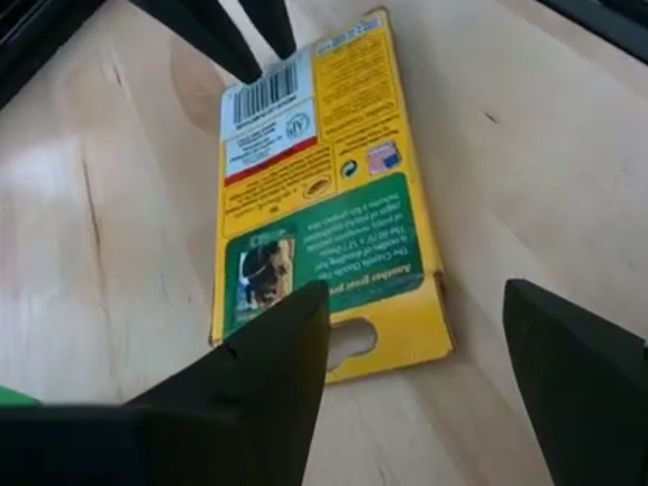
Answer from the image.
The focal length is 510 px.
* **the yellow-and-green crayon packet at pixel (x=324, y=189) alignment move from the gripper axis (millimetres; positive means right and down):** (-25, -9)
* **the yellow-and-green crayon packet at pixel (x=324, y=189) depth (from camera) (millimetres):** 153
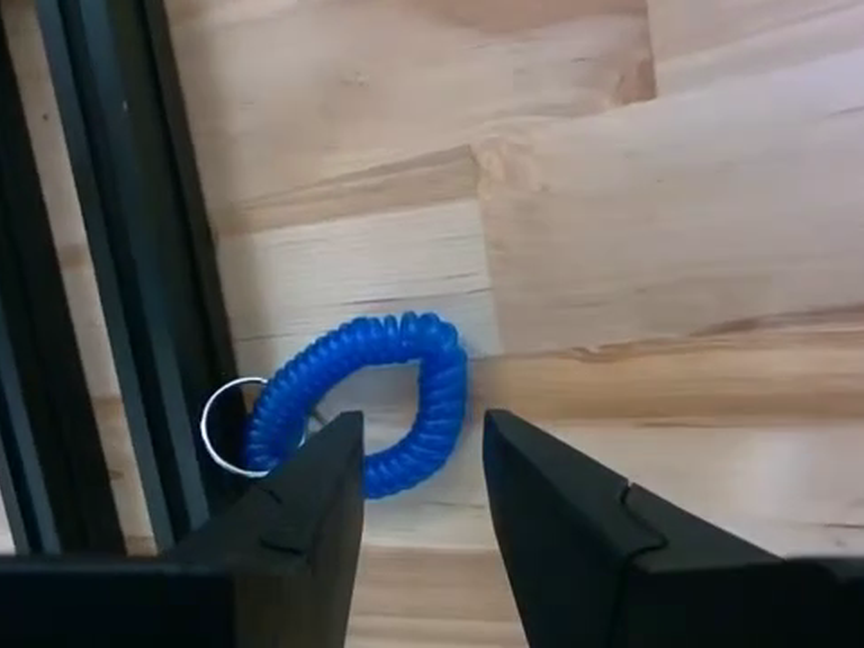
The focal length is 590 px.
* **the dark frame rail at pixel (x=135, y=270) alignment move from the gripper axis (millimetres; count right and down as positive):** (-64, -23)
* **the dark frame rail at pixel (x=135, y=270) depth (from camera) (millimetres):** 132
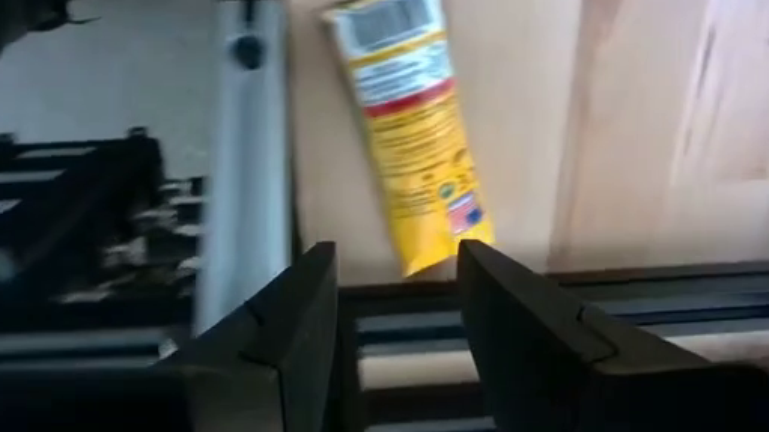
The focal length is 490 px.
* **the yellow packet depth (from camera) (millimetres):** 160
